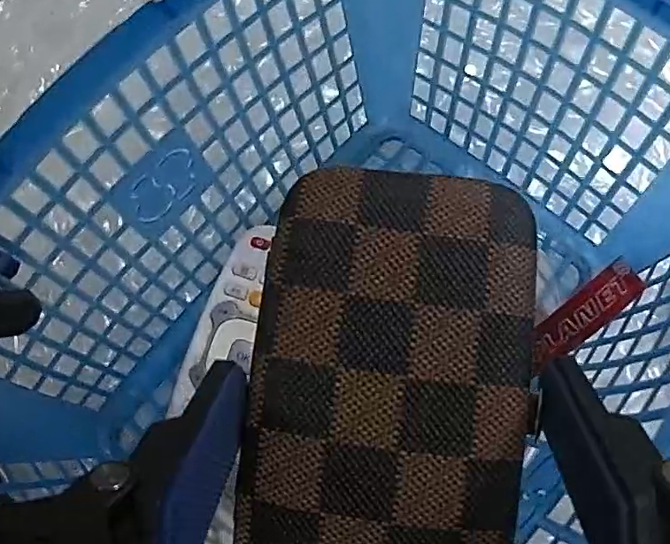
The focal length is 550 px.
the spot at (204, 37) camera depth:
0.190 metres
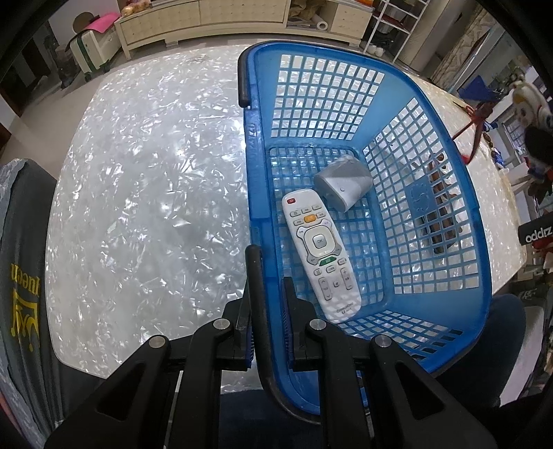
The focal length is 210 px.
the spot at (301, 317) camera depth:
0.081 metres
